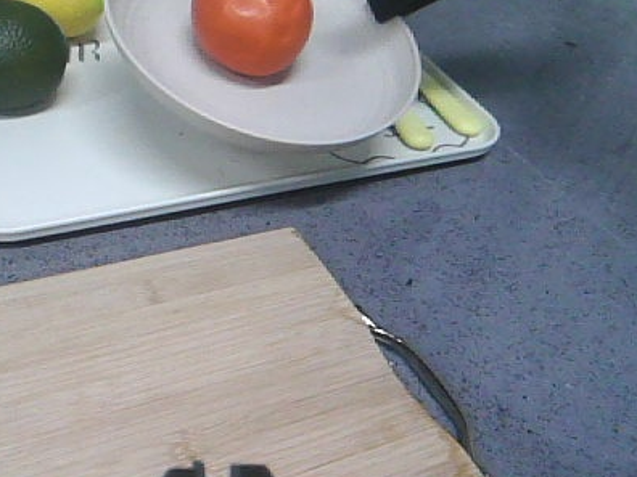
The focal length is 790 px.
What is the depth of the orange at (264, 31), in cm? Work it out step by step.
Actual size ≈ 7.0 cm
Opposite edges: (193, 31), (309, 31)
Size in the image = 309 - 193 = 116 px
Depth = focal length × actual size / size in the image = 790 × 7.0 / 116 = 47.7 cm
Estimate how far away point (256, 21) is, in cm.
46.5
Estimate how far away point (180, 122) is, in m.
0.527
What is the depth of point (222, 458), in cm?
33.7
